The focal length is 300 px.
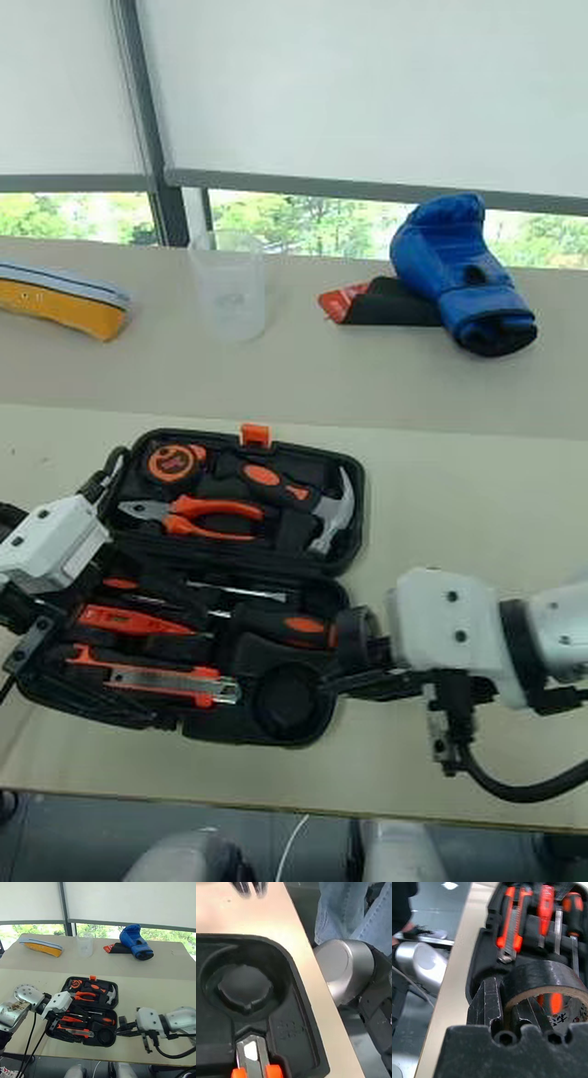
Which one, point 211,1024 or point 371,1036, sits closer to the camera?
point 211,1024

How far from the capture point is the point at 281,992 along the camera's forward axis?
20.0 centimetres

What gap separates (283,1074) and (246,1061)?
22mm

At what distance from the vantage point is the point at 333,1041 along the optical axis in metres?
0.206

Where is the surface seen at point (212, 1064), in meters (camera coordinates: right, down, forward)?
(-0.045, 0.047, 0.161)

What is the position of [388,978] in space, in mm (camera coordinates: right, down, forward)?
(109, -1, 362)

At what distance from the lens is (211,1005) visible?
182mm

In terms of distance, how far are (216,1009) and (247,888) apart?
72 mm

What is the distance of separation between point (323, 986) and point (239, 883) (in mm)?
106

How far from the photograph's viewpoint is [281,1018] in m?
0.182

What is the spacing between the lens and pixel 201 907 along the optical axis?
0.850ft

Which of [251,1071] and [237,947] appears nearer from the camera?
[251,1071]

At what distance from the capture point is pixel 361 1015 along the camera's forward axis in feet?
1.308

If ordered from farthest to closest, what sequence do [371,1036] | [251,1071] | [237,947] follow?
[371,1036] > [237,947] > [251,1071]

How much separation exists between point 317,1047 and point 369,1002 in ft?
0.750

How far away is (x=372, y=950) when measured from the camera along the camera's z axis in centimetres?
42.2

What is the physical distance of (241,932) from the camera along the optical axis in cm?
25.2

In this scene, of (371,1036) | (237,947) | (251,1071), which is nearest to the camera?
(251,1071)

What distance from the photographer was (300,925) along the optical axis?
0.272 m

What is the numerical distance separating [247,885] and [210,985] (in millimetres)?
69

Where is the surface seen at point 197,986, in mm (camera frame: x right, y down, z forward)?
(-61, 4, 187)

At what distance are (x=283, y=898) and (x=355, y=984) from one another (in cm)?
16.6
